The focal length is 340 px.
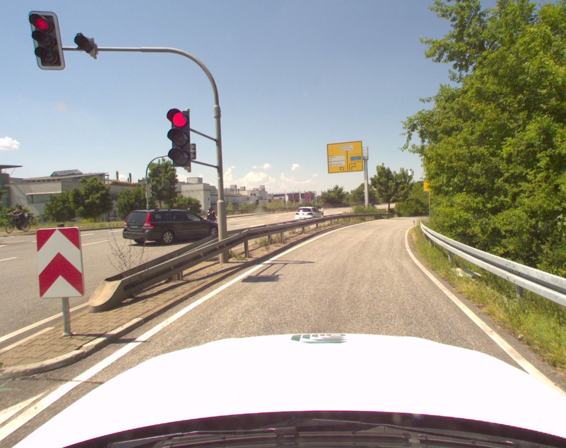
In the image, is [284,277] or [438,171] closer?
[284,277]

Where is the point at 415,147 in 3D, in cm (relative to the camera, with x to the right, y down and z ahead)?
(609, -346, 1471)

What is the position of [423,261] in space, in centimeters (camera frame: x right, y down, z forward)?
(392, 103, 908)

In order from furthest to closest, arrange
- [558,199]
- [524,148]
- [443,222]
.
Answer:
[443,222] > [524,148] > [558,199]

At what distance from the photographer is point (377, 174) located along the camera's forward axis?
47524 mm

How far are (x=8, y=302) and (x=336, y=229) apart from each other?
58.8 feet

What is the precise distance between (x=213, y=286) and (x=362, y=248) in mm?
7129

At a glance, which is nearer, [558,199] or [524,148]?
[558,199]

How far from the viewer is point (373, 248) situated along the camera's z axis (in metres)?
12.3

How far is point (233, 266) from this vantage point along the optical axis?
8.46 m

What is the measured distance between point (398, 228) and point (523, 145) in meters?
17.7

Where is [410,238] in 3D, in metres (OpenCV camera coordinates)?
(6.33, 0.73, 16.17)

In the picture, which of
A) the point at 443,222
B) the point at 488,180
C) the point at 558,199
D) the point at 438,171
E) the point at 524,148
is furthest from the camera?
the point at 443,222

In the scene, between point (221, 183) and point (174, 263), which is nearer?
point (174, 263)

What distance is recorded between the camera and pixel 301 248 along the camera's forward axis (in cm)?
1245

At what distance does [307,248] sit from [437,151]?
5812 millimetres

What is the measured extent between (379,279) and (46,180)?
9667 cm

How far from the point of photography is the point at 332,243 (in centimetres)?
1436

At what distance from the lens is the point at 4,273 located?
8.88 meters

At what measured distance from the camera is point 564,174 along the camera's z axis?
649cm

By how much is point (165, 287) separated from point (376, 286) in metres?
3.97

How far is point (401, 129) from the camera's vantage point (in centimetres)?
1220

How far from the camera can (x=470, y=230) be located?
10.1 meters
